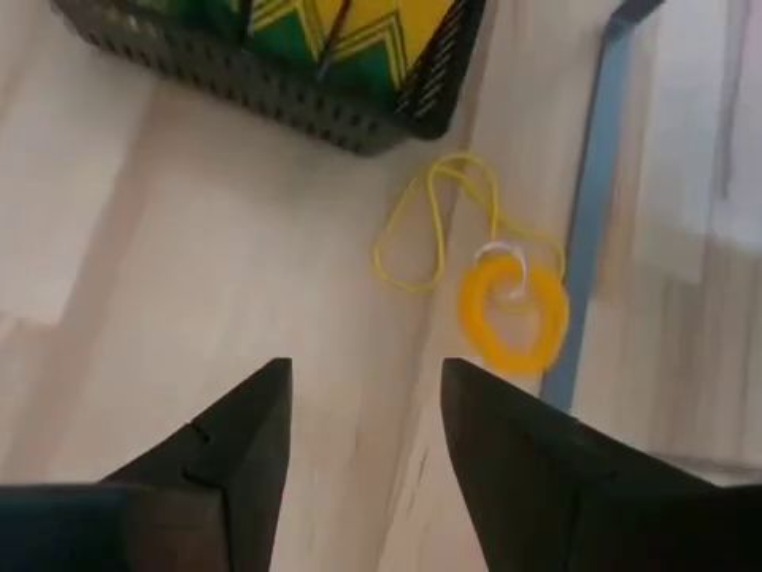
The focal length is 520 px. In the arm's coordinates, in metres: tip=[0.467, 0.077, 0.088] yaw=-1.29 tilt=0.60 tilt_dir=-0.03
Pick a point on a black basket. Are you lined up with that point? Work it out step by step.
Black basket: at (297, 88)
Where the gripper would land if it went straight down: (303, 386)
Error right in the picture ≈ -0.011 m
Error up in the picture ≈ 0.104 m
Picture right, in the arm's axes = (cos(yaw), sin(yaw)) = (cos(-1.29), sin(-1.29)) = (0.277, -0.961)
Picture up, in the arm's axes = (-sin(yaw), cos(yaw)) = (0.961, 0.277)
Move = error right × picture right + error up × picture up = -0.011 × (0.277, -0.961) + 0.104 × (0.961, 0.277) = (0.097, 0.039) m
New position = tip + move = (0.467, 0.077) + (0.097, 0.039) = (0.564, 0.116) m
Length of the move = √(0.097² + 0.039²) = 0.105 m
Lined up (within 0.02 m)? 0.105 ≥ 0.02, so no
